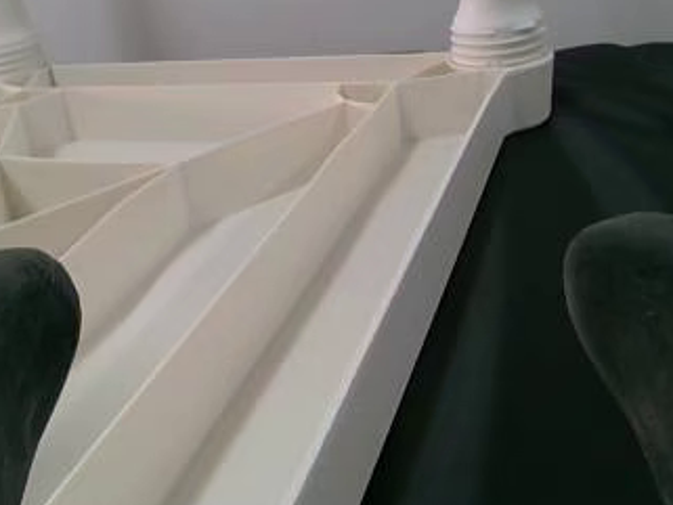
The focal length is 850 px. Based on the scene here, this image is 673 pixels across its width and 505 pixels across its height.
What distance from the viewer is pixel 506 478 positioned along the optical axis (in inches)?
8.77

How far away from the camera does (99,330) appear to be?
305 mm

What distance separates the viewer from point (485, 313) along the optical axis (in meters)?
0.296

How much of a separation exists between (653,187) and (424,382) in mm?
182

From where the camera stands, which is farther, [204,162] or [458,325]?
[204,162]

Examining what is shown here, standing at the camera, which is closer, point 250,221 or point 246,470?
point 246,470

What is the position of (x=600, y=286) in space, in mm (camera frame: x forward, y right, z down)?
(97, 29, 3)

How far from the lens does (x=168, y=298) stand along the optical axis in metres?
0.320

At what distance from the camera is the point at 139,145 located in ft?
1.688

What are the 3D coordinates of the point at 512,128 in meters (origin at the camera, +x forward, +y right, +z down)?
(0.472, 0.096, -0.069)

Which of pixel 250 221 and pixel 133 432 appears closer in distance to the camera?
pixel 133 432

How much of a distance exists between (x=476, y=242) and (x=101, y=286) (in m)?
0.151

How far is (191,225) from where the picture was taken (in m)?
0.390

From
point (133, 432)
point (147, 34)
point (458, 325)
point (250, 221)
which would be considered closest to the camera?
point (133, 432)

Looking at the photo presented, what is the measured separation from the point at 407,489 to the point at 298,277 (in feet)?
0.355

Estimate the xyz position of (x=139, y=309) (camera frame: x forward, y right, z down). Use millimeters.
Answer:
(315, -74, 21)

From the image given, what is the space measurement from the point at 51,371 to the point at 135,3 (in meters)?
0.611

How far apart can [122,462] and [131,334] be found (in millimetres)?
93

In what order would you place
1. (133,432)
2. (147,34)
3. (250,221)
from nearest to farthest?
(133,432) < (250,221) < (147,34)

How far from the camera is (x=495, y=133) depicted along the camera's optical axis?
1.431ft

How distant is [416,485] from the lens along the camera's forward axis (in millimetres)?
222

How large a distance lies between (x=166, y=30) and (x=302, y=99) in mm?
225

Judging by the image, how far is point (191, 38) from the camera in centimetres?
65.2
